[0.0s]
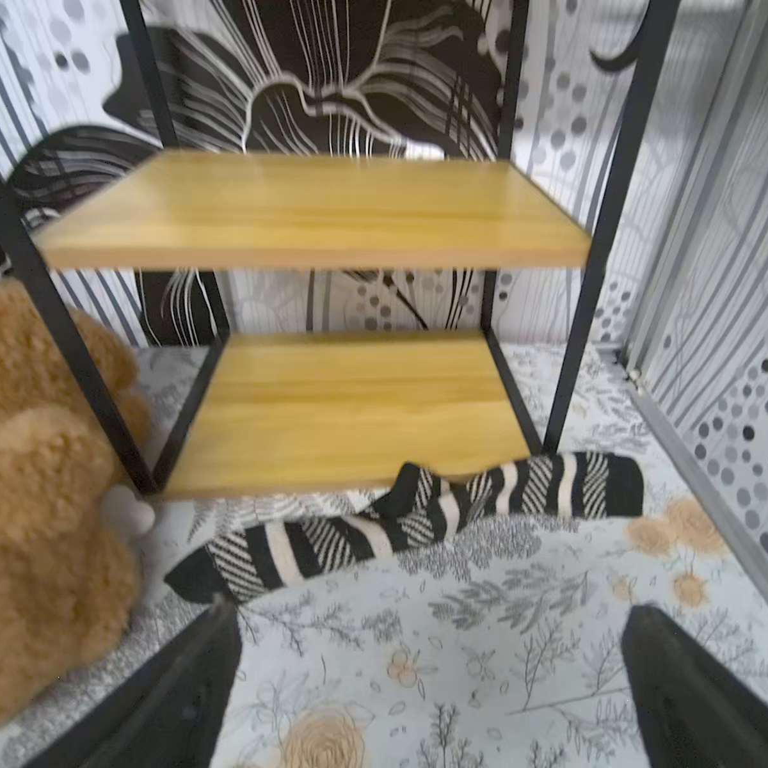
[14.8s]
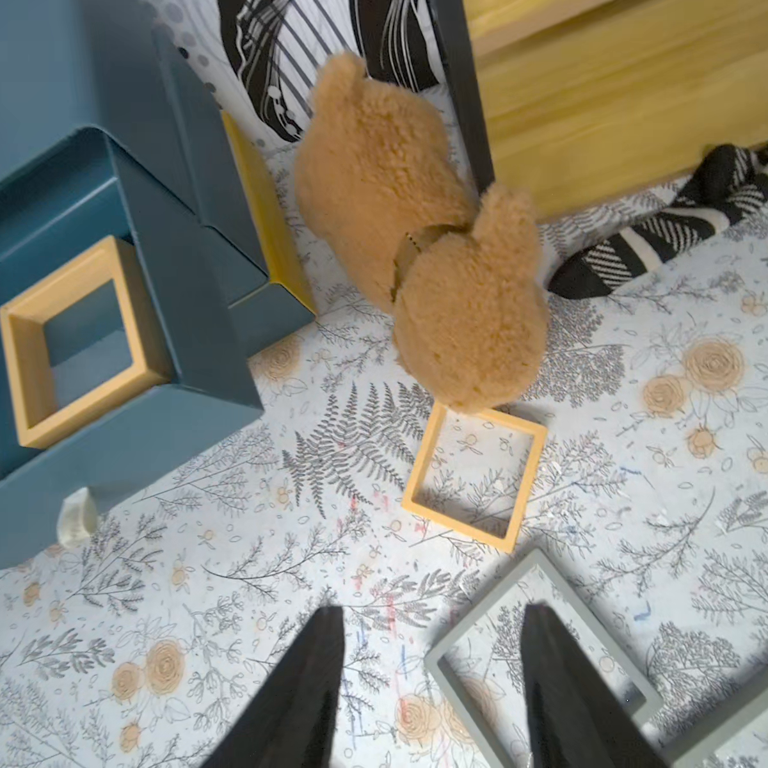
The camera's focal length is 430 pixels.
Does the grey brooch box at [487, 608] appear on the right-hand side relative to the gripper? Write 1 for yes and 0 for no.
1
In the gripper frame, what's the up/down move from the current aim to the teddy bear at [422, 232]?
up: 0.043 m
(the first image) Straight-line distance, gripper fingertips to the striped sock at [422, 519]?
0.187 m
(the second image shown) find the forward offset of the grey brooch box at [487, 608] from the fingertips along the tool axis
0.141 m
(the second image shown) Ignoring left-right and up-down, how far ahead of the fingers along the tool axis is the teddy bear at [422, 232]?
0.243 m
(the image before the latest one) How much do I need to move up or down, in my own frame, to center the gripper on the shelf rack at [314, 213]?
up: 0.058 m
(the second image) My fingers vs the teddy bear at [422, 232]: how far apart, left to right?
left: 0.009 m
